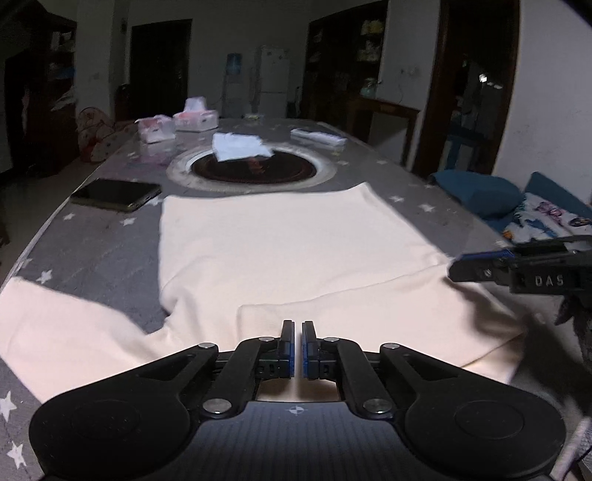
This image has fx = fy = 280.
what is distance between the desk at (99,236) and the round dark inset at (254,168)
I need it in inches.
I'd say 11.7 in.
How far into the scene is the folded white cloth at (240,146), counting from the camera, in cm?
56.8 cm from the camera.
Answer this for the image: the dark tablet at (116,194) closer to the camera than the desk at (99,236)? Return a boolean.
False
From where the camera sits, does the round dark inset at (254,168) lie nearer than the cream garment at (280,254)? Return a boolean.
False
